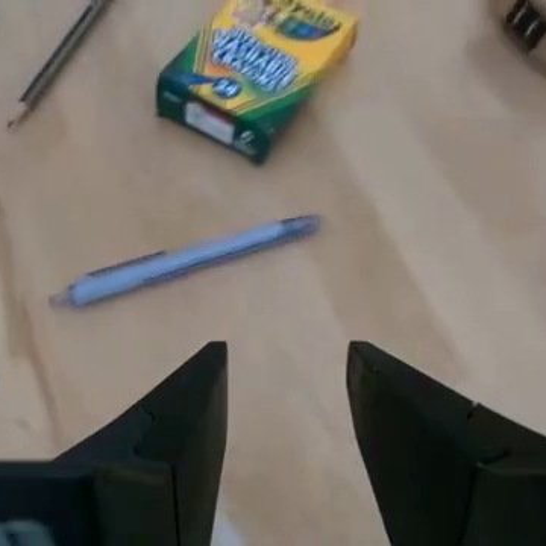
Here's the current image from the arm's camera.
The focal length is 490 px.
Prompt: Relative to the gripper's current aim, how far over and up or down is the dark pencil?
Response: left by 133 millimeters, up by 53 millimeters

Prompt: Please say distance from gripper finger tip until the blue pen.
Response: 145 millimeters

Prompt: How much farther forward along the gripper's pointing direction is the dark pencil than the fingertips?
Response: 211 millimeters

